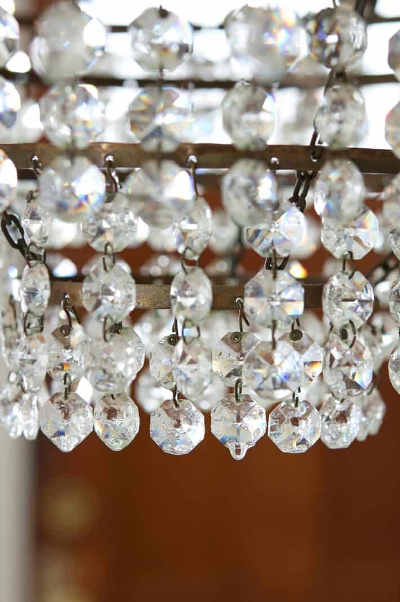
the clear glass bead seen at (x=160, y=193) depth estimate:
268mm
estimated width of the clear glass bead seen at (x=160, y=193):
15mm
